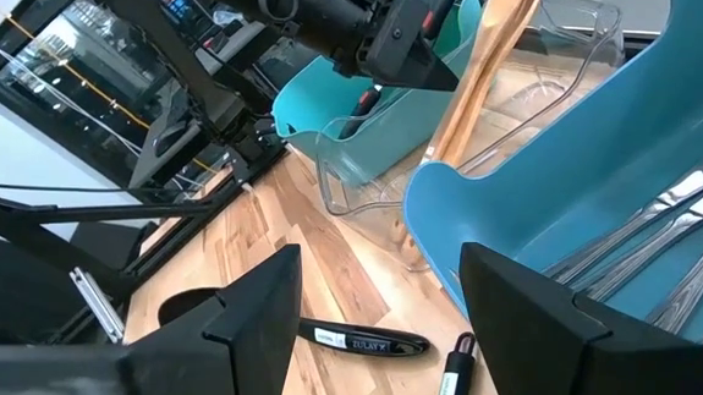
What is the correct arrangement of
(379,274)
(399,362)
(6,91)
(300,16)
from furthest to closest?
1. (6,91)
2. (379,274)
3. (399,362)
4. (300,16)

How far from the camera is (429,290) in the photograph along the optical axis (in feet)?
1.136

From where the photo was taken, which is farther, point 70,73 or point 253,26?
point 70,73

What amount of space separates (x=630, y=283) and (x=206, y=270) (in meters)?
0.560

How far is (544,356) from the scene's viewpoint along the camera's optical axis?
0.069m

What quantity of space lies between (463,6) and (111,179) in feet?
12.017

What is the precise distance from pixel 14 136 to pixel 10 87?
1.180 feet

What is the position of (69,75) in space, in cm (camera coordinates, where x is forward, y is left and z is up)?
(299.0, 217.4, 94.1)

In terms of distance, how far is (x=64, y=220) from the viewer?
65.9 centimetres

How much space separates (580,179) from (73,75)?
145.05 inches

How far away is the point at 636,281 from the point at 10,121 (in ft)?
12.618

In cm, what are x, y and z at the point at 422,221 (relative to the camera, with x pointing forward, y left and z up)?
(24.5, -4.4, -1.5)

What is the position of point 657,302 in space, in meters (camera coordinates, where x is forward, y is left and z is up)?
(0.235, -0.182, -0.062)

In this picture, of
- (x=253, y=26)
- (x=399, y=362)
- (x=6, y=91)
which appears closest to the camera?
(x=399, y=362)

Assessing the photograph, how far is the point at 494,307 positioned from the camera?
0.284 ft

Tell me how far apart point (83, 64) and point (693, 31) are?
3691 mm

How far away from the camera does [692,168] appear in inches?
10.65

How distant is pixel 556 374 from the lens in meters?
0.066

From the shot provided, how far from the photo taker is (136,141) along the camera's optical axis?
3340 millimetres

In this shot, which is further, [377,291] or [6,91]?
[6,91]

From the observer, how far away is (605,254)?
270mm

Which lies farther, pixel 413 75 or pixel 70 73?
pixel 70 73

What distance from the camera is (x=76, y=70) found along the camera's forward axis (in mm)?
2992
